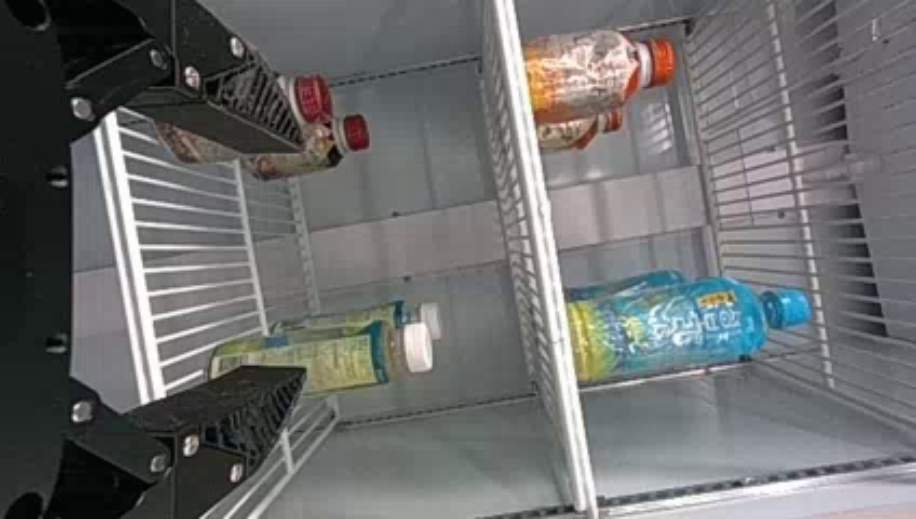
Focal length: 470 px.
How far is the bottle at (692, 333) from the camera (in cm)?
37.0
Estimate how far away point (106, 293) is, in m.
0.679
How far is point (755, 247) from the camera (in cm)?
61.2
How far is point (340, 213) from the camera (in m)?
0.667
